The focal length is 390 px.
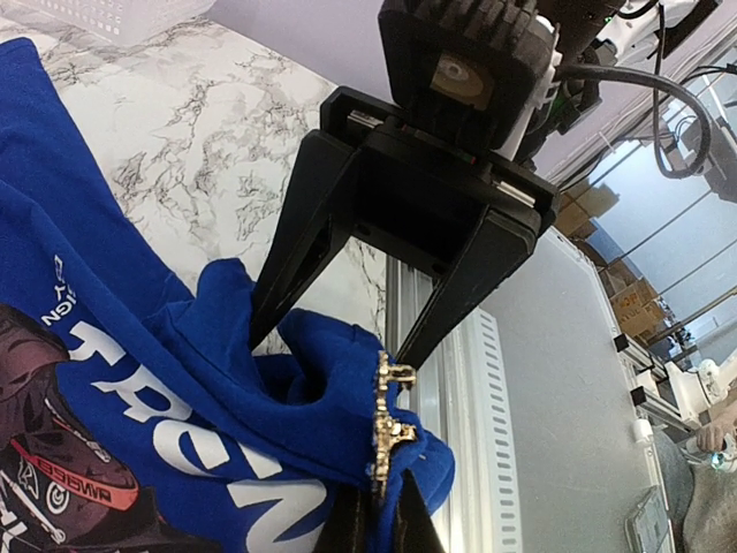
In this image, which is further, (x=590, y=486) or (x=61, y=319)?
(x=590, y=486)

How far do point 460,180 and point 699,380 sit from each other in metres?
0.894

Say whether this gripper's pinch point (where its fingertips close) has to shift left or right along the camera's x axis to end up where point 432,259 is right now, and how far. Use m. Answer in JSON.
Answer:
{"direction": "right", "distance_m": 0.025}

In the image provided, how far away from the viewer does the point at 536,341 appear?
0.423m

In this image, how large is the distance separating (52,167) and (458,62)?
0.239m

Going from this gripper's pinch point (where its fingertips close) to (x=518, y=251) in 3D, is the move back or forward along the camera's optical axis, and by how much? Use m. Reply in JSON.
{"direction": "forward", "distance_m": 0.036}

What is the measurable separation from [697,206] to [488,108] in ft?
11.531

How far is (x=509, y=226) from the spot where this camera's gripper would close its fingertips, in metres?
0.095

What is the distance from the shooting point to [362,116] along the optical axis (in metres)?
0.150

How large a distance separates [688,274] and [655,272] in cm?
38.0

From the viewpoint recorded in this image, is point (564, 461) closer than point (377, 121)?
No

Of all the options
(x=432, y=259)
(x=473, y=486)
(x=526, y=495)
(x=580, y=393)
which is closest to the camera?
(x=432, y=259)

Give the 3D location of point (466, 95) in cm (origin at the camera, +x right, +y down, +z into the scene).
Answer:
(2.4, -5.0, 9.2)

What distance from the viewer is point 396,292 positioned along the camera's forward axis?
31.6cm

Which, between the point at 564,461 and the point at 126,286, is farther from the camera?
the point at 564,461

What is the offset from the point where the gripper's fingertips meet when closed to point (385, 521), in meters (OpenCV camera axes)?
(0.001, -0.003, -0.021)

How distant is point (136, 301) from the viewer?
17.6cm

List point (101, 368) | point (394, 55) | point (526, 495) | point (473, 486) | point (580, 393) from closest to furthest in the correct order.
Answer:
point (394, 55) < point (101, 368) < point (473, 486) < point (526, 495) < point (580, 393)

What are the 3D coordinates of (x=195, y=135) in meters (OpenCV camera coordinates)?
(-0.147, -0.121, 0.277)

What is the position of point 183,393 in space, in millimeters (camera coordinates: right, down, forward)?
(-57, 32, 102)

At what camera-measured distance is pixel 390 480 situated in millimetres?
75

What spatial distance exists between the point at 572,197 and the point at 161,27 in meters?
2.814

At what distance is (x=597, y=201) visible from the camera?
2522 millimetres

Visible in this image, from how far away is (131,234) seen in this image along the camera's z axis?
19.1cm

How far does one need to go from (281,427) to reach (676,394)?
923 millimetres

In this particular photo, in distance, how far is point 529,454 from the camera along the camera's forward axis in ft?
1.009

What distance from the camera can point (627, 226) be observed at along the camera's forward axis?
2.685 meters
